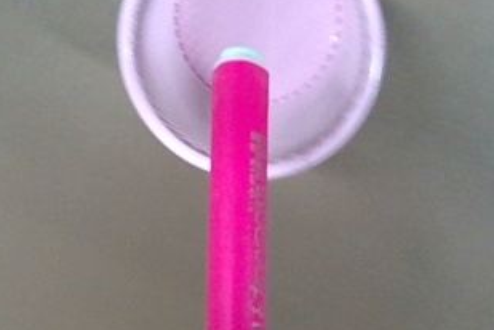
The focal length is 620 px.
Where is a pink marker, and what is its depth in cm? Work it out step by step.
Pixel: (239, 173)
Endpoints: (208, 311), (266, 312)
Size in the image = sqrt((266 - 208)**2 + (312 - 311)**2) = 58 px
True size ~ 1.4 cm
Depth = focal length * true size / size in the image = 620 * 1.4 / 58 = 15.0 cm
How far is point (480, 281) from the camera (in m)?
0.362
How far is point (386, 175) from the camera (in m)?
0.332
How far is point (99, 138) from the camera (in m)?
0.324
